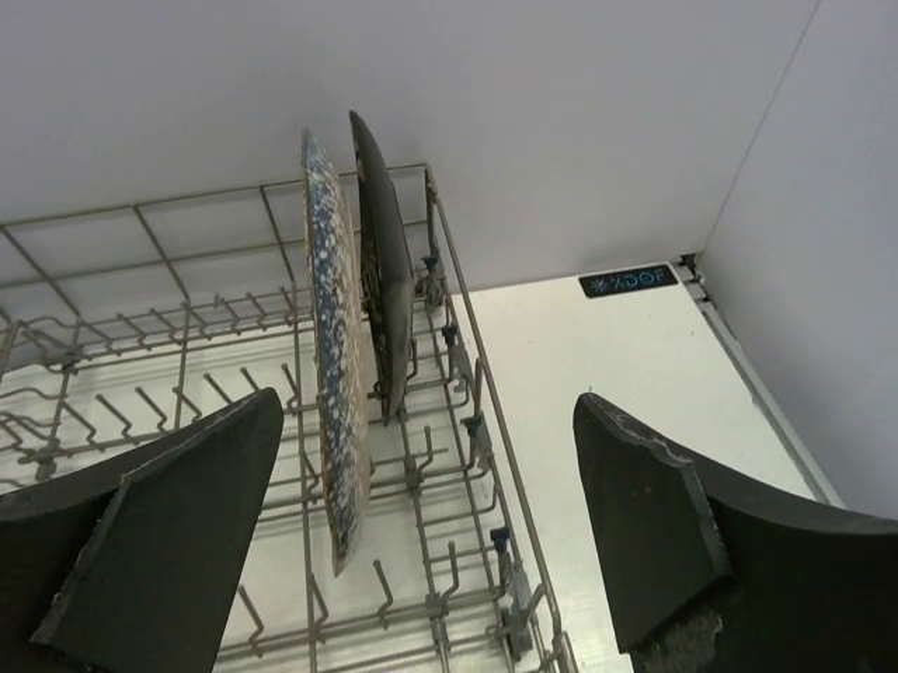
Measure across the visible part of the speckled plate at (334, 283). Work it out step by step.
Actual size ≈ 21.0 cm
Opposite edges: (325, 150), (353, 555)
Size in the image = √((353 − 325)² + (555 − 150)²) = 406 px
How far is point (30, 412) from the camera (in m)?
0.519
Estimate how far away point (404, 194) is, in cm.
50.7
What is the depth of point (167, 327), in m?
0.566
